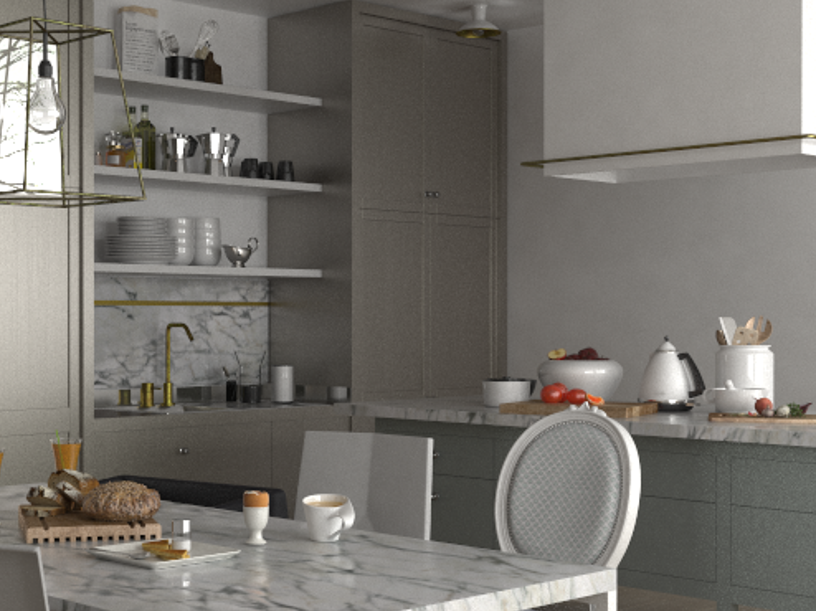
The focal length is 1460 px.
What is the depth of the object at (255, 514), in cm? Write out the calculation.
Edge pixels: (255, 490), (255, 545)
Real span ≈ 10.5 cm
Span in the image = 545 - 490 = 55 px
Distance = focal length * real span / span in the image = 1460 * 10.5 / 55 = 278.7 cm
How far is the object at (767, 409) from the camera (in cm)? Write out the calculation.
Edge pixels: (719, 416), (815, 416)
Real span ≈ 27.4 cm
Span in the image = 815 - 719 = 96 px
Distance = focal length * real span / span in the image = 1460 * 27.4 / 96 = 416.7 cm
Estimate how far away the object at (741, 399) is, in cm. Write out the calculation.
Edge pixels: (710, 393), (768, 395)
Real span ≈ 17.5 cm
Span in the image = sqrt((768 - 710)^2 + (395 - 393)^2) = 58 px
Distance = focal length * real span / span in the image = 1460 * 17.5 / 58 = 440.5 cm
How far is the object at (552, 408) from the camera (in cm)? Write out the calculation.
Edge pixels: (498, 407), (657, 410)
Real span ≈ 48.8 cm
Span in the image = sqrt((657 - 498)^2 + (410 - 407)^2) = 159 px
Distance = focal length * real span / span in the image = 1460 * 48.8 / 159 = 448.1 cm
